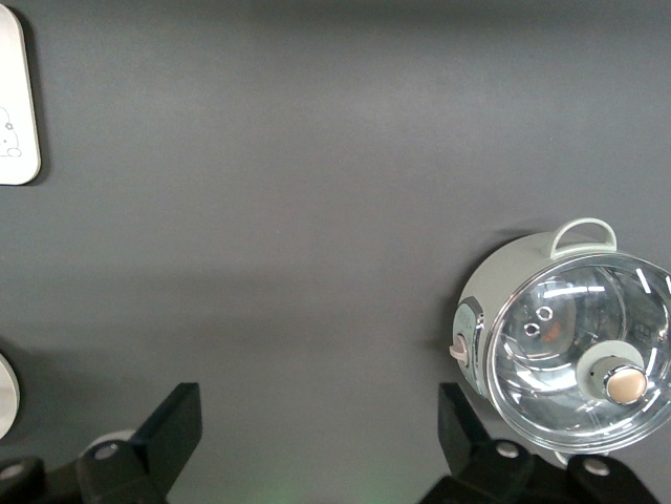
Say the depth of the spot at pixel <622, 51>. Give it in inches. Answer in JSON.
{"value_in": 19.7}
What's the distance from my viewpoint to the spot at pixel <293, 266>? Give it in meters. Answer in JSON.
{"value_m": 0.565}
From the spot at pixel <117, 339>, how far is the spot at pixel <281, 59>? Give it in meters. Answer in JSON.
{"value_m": 0.456}
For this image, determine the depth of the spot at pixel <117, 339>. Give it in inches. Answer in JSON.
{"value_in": 23.3}
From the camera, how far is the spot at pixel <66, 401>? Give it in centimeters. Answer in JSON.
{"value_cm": 61.6}
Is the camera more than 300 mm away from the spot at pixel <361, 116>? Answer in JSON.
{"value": true}
